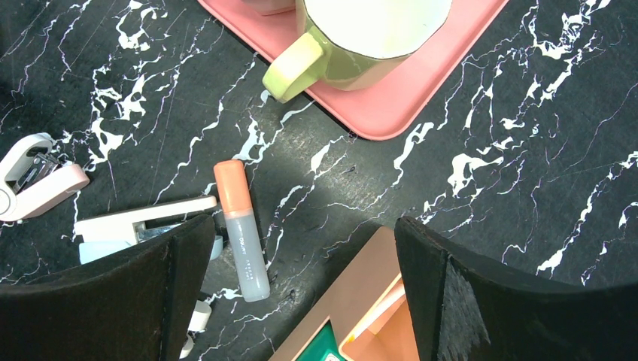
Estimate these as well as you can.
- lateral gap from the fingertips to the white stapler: 207 mm to the left
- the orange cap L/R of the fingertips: Left
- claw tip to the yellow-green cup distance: 98 mm
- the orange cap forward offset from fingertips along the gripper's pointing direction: 82 mm
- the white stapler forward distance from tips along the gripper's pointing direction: 78 mm
